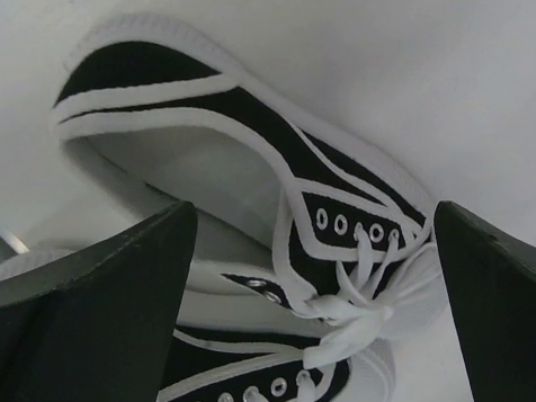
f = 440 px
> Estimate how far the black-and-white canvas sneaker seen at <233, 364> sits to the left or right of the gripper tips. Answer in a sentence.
For the fingers to line up with the black-and-white canvas sneaker seen at <233, 364>, the hand should shift 4.2 centimeters left.
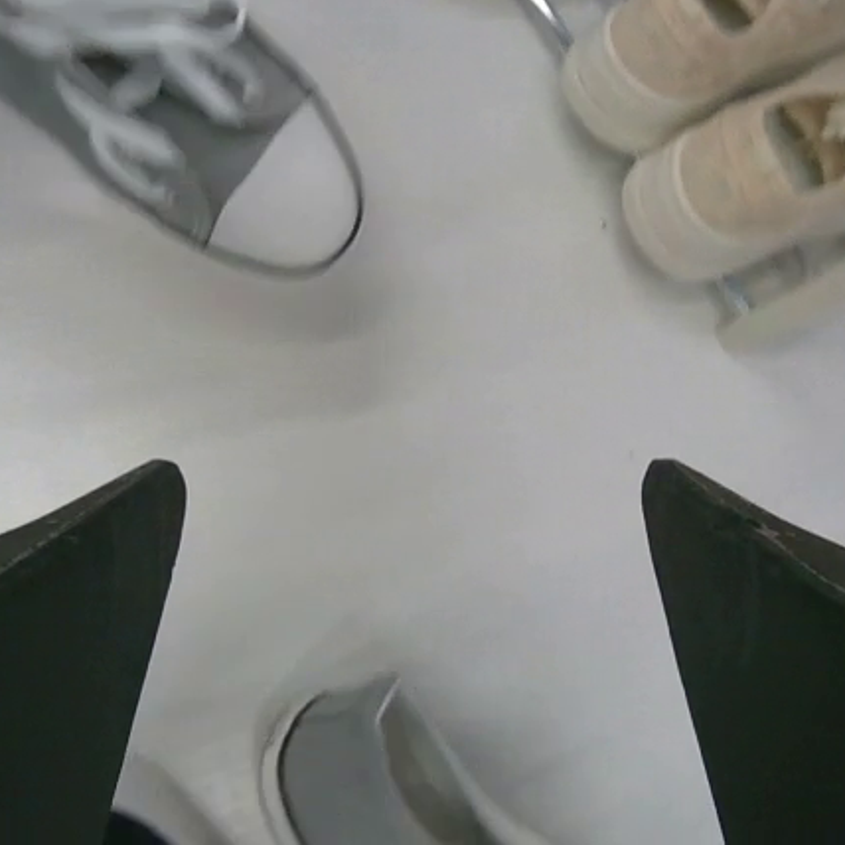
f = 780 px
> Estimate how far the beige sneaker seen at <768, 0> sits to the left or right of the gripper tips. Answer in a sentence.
For the fingers to line up with the beige sneaker seen at <768, 0>, the hand should shift 18.1 centimeters right.
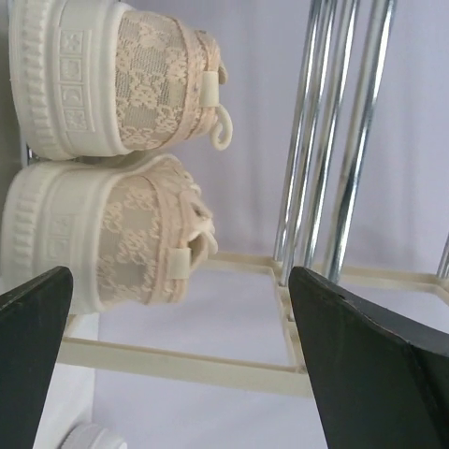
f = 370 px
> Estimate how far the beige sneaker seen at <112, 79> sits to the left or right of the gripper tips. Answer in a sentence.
For the fingers to line up with the beige sneaker seen at <112, 79>, the hand should shift 2.8 centimeters left.
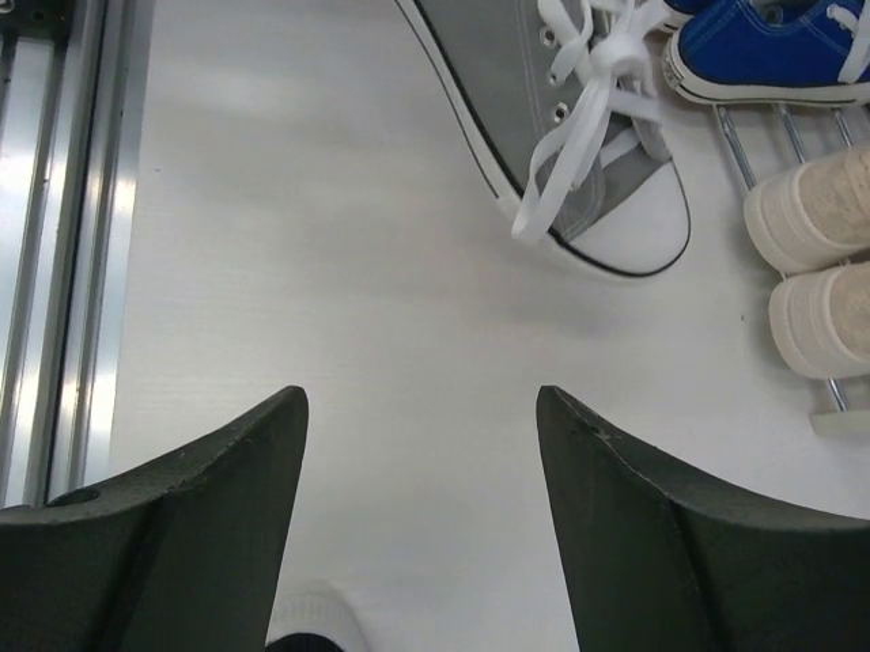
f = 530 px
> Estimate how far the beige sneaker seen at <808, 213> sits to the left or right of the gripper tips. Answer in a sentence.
For the fingers to line up with the beige sneaker seen at <808, 213>, the hand should shift 26.5 centimeters right.
